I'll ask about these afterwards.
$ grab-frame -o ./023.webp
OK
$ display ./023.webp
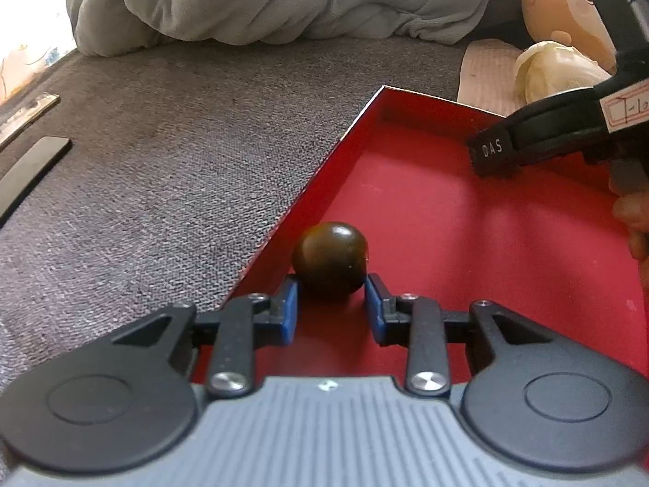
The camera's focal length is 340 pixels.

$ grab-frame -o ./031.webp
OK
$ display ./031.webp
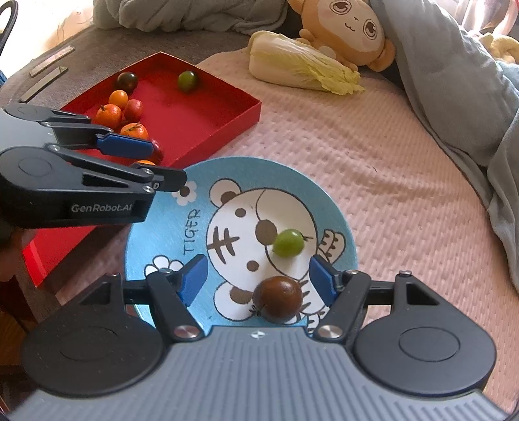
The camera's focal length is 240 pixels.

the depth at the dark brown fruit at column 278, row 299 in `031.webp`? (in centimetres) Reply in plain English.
Close to 17.5 centimetres.
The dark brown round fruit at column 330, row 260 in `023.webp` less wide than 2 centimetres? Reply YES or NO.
NO
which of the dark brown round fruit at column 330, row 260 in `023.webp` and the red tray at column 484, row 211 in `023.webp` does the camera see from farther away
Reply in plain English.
I think the red tray.
